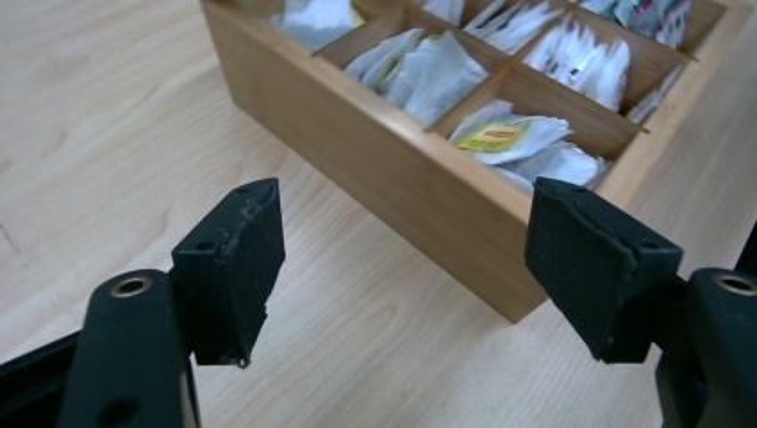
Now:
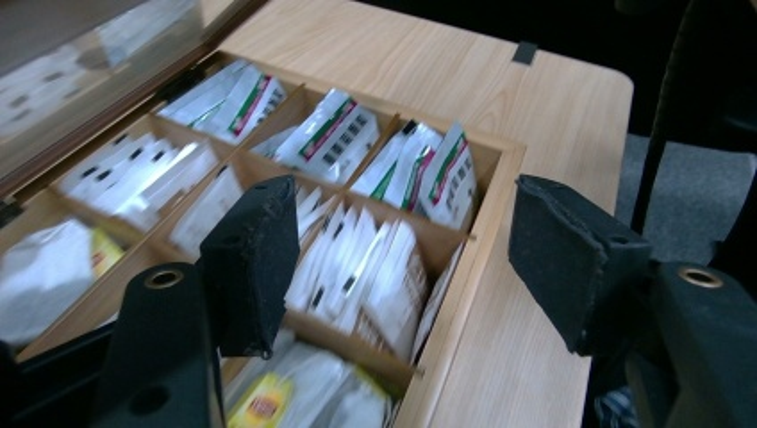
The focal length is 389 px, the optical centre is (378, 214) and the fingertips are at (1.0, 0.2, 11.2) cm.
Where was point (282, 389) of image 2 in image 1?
[515, 127]
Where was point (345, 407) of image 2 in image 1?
[563, 154]
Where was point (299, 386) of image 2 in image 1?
[532, 124]
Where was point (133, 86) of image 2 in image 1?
out of view
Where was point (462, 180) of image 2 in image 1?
[677, 29]
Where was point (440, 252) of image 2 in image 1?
[649, 77]
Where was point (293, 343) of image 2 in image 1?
[510, 114]
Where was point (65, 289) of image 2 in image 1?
[331, 31]
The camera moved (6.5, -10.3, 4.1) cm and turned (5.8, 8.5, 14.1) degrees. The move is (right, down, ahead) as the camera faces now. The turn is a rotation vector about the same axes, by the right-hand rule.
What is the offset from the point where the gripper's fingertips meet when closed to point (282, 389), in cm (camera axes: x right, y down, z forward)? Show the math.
Match in image 1: (515, 127)
Lens distortion: small
Without the rotation = (515, 127) rotated by (-5.8, -8.5, -14.1) degrees = (432, 148)
Shift in y = 148 - 389 = -241 px
Pixels from centre = 148 - 214 = -66 px
Depth = (focal length × move down - pixels from centre × move ahead) / shift = (389 × (-10.3) - (-66) × 4.1) / (-241) = (-4006.7 - (-270.6)) / (-241) = -3736.1 / (-241) = 15.5 cm
Right of the camera = (x - centre x) × depth / focal length = (282 - 378) × 15.5 / 389 = -3.8 cm
Down from the camera = (y - centre y) × depth / focal length = (389 - 214) × 15.5 / 389 = 7.0 cm
Offset = (right, down, depth) - fingertips = (-3.8, 7.0, 15.5) - (1.0, 0.2, 11.2) = (-4.8, 6.8, 4.3) cm
Would the fingertips close on that exact spot? no
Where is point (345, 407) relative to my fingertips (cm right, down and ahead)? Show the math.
Match in image 1: (563, 154)
Lens distortion: small
Without the rotation = (563, 154) rotated by (-5.8, -8.5, -14.1) degrees = (481, 162)
Shift in y = 162 - 407 = -245 px
Pixels from centre = 162 - 214 = -52 px
Depth = (focal length × move down - pixels from centre × move ahead) / shift = (389 × (-10.3) - (-52) × 4.1) / (-245) = (-4006.7 - (-213.2)) / (-245) = -3793.5 / (-245) = 15.5 cm
Right of the camera = (x - centre x) × depth / focal length = (345 - 378) × 15.5 / 389 = -1.3 cm
Down from the camera = (y - centre y) × depth / focal length = (407 - 214) × 15.5 / 389 = 7.7 cm
Offset = (right, down, depth) - fingertips = (-1.3, 7.7, 15.5) - (1.0, 0.2, 11.2) = (-2.3, 7.5, 4.3) cm
Would the fingertips close on that exact spot? no
